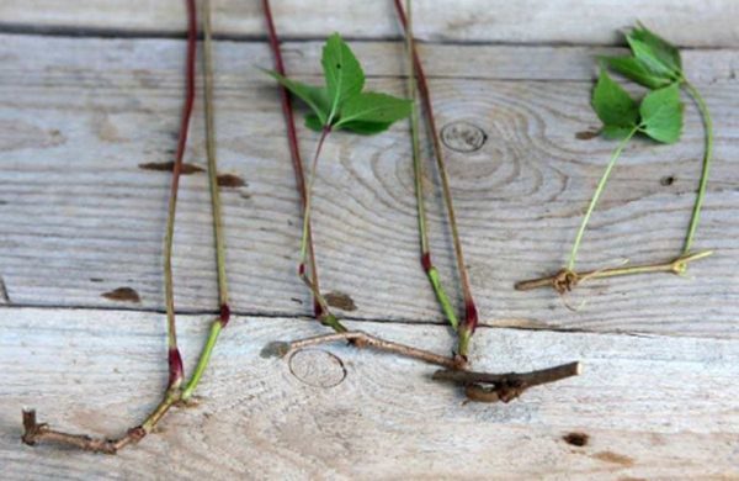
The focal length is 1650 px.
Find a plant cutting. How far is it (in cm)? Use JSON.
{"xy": [327, 121], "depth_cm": 82.4}
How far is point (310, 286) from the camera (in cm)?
78.0
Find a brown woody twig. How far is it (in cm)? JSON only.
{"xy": [368, 343], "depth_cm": 77.5}
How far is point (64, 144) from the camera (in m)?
0.843
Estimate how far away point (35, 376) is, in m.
0.778
